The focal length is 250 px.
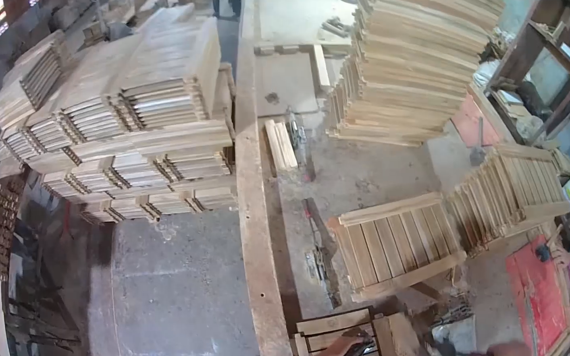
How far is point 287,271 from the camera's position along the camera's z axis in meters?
0.77

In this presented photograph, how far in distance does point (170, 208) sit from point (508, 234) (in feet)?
5.63

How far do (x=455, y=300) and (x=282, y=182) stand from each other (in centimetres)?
80.7

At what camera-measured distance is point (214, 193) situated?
1.39 meters

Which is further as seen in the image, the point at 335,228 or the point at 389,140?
the point at 389,140

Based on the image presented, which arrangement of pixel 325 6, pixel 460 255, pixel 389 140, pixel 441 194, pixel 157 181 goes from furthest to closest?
pixel 325 6, pixel 157 181, pixel 389 140, pixel 441 194, pixel 460 255

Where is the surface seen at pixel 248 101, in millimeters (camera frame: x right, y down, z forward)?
(-171, -344, 1087)

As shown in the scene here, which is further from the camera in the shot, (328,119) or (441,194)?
(328,119)

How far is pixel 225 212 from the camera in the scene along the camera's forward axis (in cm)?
164.8

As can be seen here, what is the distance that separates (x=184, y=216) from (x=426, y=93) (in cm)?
162.4

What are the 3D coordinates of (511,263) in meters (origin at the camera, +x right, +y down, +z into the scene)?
(0.975, 0.403, 0.702)

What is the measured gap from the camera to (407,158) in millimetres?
1007

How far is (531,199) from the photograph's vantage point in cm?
55.2

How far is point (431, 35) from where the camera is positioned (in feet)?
1.91

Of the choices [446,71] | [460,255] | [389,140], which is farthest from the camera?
[389,140]

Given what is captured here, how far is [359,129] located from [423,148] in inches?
14.32

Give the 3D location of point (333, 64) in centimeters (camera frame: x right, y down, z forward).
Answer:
(28.0, -68.4, 136.4)

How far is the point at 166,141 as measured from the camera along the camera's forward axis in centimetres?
89.4

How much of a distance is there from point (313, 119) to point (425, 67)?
54.3 centimetres

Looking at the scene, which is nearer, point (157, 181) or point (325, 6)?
point (157, 181)

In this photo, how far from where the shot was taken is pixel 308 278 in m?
0.75

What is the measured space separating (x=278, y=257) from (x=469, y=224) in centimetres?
76.4

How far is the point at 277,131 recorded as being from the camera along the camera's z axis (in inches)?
40.19
